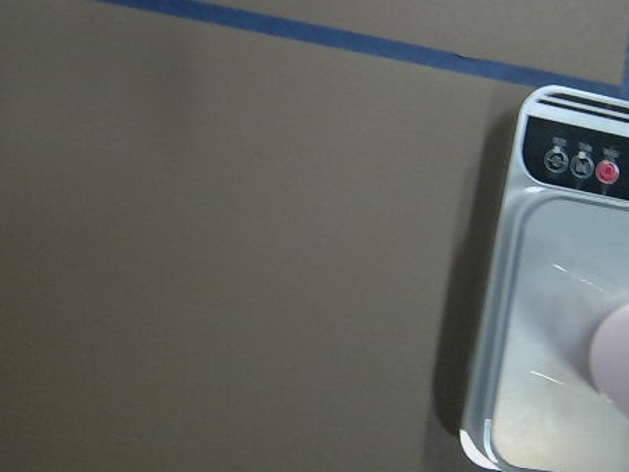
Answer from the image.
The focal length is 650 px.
> Between the spot at (426,123) and the spot at (199,281), how far is it in centimetres? Tell me briefly.
approx 14.9 cm
> Camera distance of the spot at (199,281) in centimetres? Answer in a sentence.
Its depth is about 34.3 cm.
> Work out how far the spot at (242,233) is from the camera's viewpoint. (in centimetres) Tell me briefly.
Somewhere near 34.3 cm.
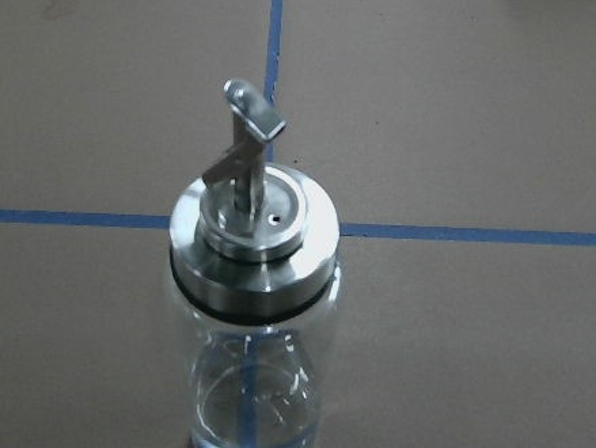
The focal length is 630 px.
> Between the spot at (139,145) and the spot at (216,281), how far is it in centimetres? Tell me briefly.
approx 28.0 cm
> Camera distance of the spot at (139,145) in centimetres? Answer in a sentence.
Its depth is about 43.3 cm.
> Work out how far the spot at (25,105) is from the camera's viewpoint. (in centimetres) Tell me briefly.
Somewhere near 45.2 cm.
